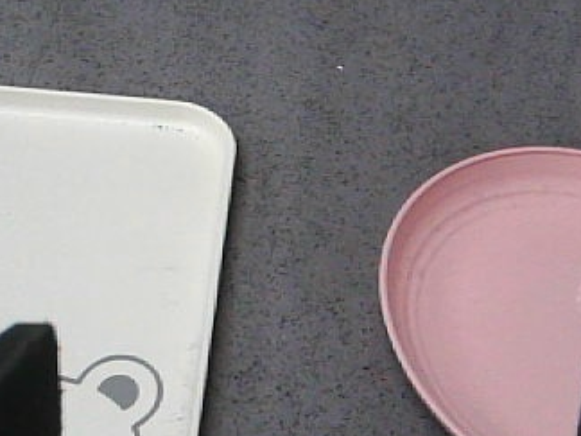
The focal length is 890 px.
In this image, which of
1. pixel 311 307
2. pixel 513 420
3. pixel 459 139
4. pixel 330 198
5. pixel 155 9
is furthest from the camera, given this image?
pixel 155 9

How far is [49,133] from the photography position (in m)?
0.472

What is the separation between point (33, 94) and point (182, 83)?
0.083 m

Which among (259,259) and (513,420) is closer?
(513,420)

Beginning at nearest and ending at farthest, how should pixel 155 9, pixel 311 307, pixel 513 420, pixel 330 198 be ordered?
pixel 513 420
pixel 311 307
pixel 330 198
pixel 155 9

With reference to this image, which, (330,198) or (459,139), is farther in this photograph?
(459,139)

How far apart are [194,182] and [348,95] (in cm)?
11.8

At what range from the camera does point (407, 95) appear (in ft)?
1.712

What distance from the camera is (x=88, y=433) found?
362mm

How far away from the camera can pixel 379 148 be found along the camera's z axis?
48.9cm

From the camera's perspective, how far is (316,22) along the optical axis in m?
0.566

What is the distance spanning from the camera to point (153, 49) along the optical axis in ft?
1.758

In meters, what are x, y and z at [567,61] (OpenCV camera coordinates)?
(0.175, -0.099, 0.554)

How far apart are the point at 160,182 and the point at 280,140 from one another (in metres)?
0.074

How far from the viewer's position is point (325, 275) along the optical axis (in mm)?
426

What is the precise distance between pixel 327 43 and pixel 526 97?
12.7 cm

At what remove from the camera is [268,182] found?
0.466 meters

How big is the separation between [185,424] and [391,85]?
9.88 inches

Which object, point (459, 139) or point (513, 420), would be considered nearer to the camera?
point (513, 420)

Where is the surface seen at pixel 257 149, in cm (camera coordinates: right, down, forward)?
(-1.8, -3.7, 48.2)

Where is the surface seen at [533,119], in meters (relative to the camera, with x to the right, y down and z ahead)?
(0.142, -0.058, 0.514)

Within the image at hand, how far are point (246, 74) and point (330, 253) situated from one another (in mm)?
143

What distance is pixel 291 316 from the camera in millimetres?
410
